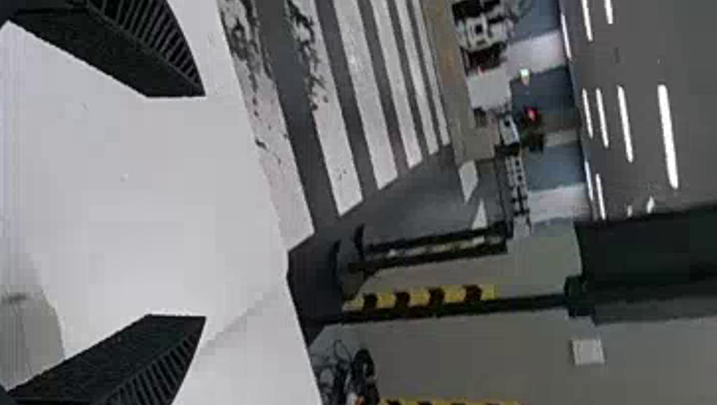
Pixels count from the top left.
### From where the camera sits, does the point at (x=212, y=117) lie nearer than the point at (x=540, y=22)? (yes/no)
yes

### Which one is deeper in the image, the point at (x=160, y=153) or the point at (x=269, y=78)?
the point at (x=269, y=78)

### Find the depth of the point at (x=255, y=107). Round it. Write numbers in words.
six feet

### Which is closer: the point at (x=320, y=267), the point at (x=625, y=119)?
the point at (x=320, y=267)

### how far apart the point at (x=212, y=117) and the point at (x=269, y=78)
Round it. Write numbers in words.
five feet

